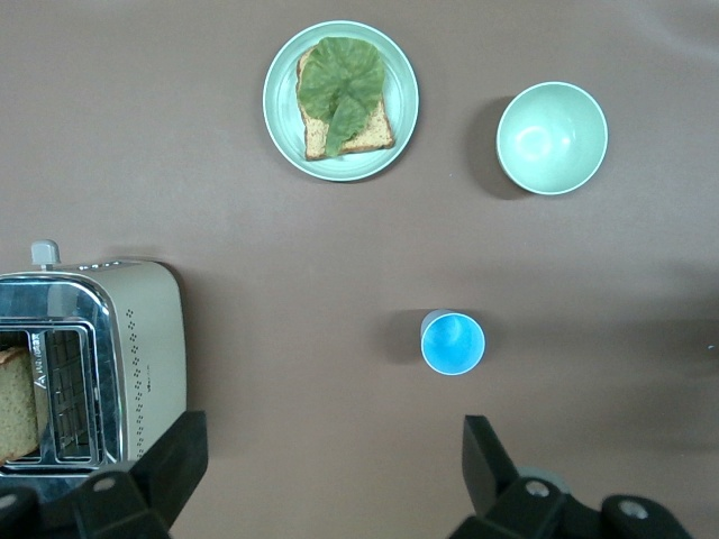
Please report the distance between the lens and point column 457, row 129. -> 58.4 cm
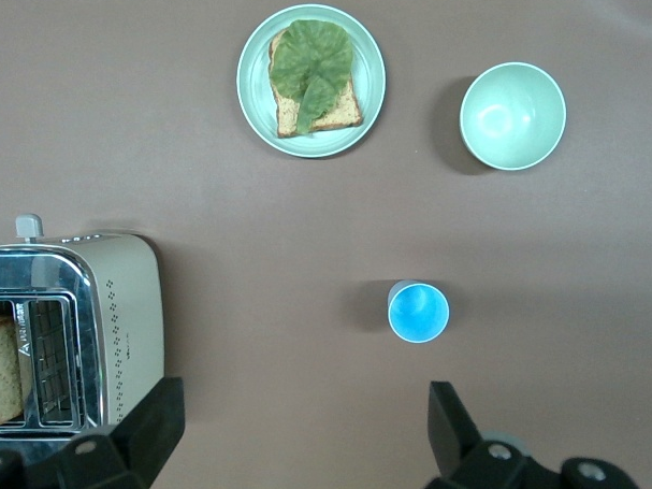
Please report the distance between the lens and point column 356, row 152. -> 59.1 cm
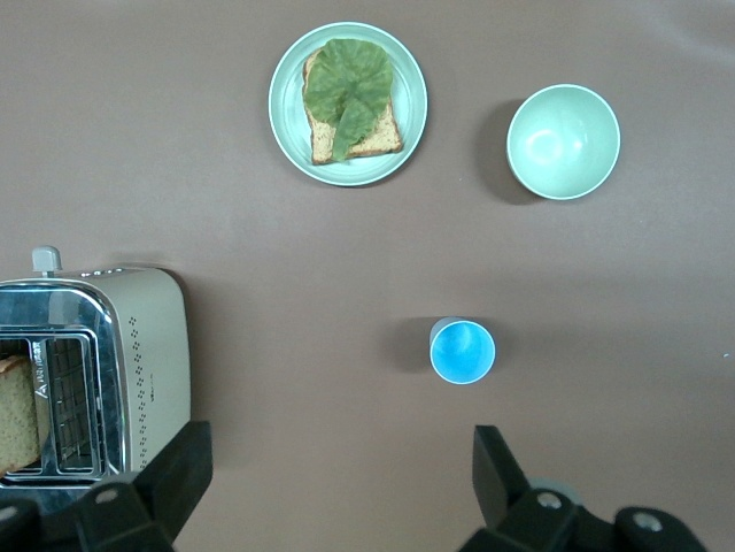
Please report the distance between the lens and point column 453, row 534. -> 64.1 cm
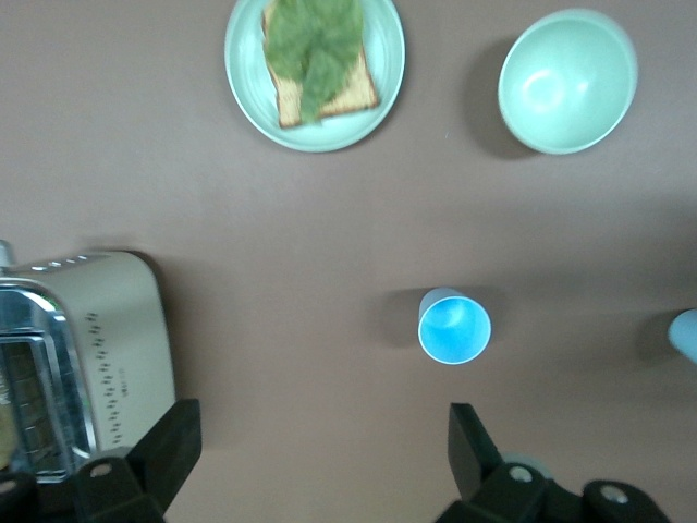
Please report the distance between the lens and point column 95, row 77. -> 50.6 cm
